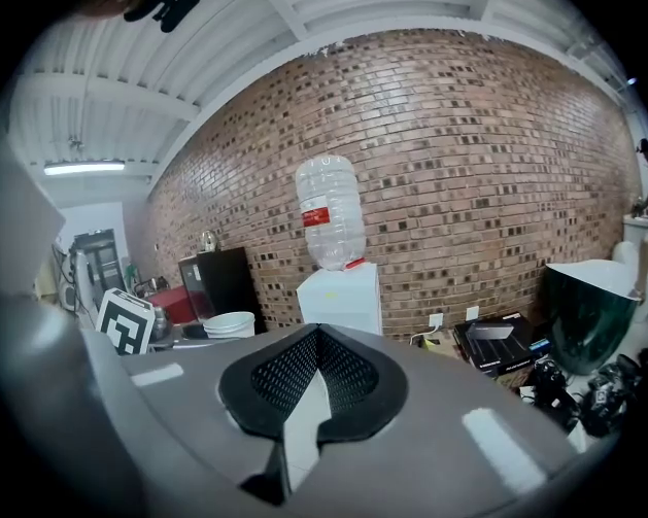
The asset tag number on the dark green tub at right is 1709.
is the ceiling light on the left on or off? The ceiling light on the left is on.
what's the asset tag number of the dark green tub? 1709
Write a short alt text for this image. Fisheye view from a gripper of a grey surface in front of a curved-looking brick wall, with a water jug and assorted items along it.
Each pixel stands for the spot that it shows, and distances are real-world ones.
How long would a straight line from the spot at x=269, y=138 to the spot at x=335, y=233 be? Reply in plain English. Looks like 37.1 inches.
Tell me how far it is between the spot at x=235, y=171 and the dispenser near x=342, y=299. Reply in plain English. Around 49.6 inches, point to point.
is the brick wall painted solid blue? No, it's brown brick.
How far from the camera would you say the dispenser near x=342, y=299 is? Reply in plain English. Estimated at 20.8 inches.
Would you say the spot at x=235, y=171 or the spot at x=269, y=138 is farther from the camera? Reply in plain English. The spot at x=235, y=171 is further away.
